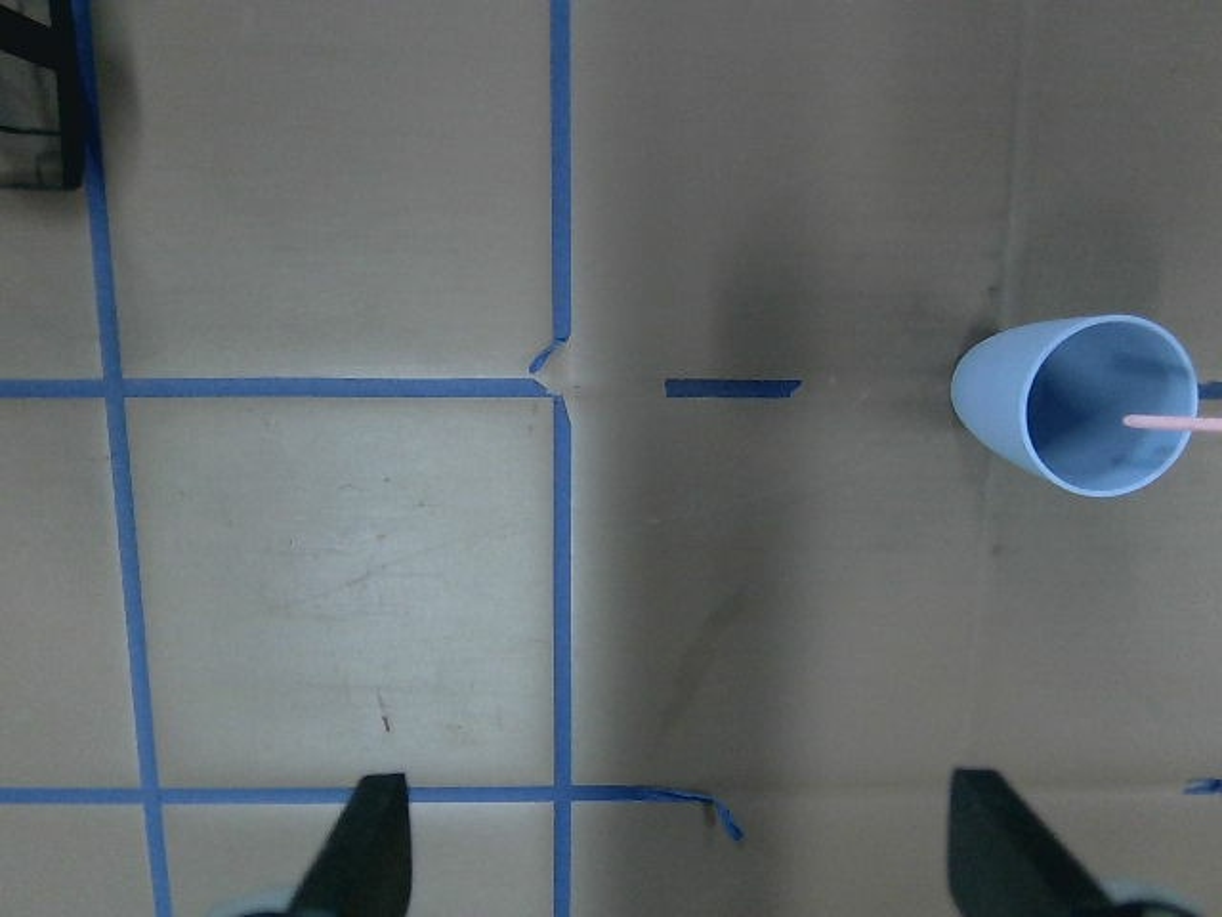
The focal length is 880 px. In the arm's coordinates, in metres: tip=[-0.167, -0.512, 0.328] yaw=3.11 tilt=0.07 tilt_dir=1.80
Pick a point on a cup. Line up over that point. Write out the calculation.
Cup: at (1033, 367)
Where the gripper would land: (627, 460)
Error right in the image ≈ 0.171 m
Error up in the image ≈ 0.056 m
Image right, in the arm's axes = (cos(yaw), sin(yaw)) = (cos(3.11), sin(3.11)) = (-1.000, 0.032)
Image up, in the arm's axes = (-sin(yaw), cos(yaw)) = (-0.032, -1.000)
Move = error right × image right + error up × image up = 0.171 × (-1.000, 0.032) + 0.056 × (-0.032, -1.000) = (-0.173, -0.051) m
Target = tip + move = (-0.167, -0.512) + (-0.173, -0.051) = (-0.340, -0.563) m
Length of the move = √((-0.173)² + (-0.051)²) = 0.180 m
Lined up already (within 0.02 m)? 0.180 ≥ 0.02, so no
